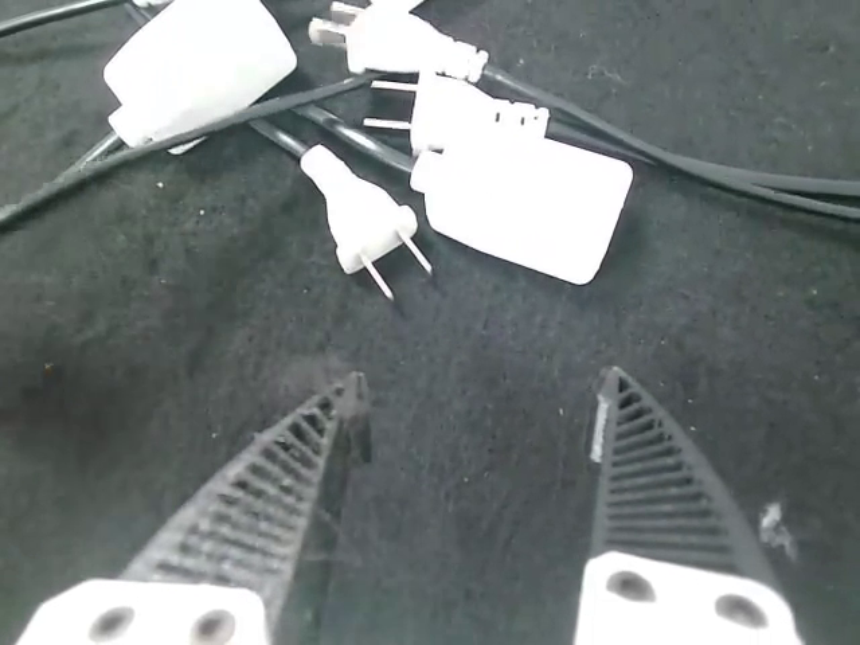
Dragging a cursor across the photo from the left edge to the right edge, which would it pass first, the plug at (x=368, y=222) or the white adapter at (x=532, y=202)?
the plug

To stack the plug on top of the white adapter, which way across the picture must the plug be moved, right or left?
right

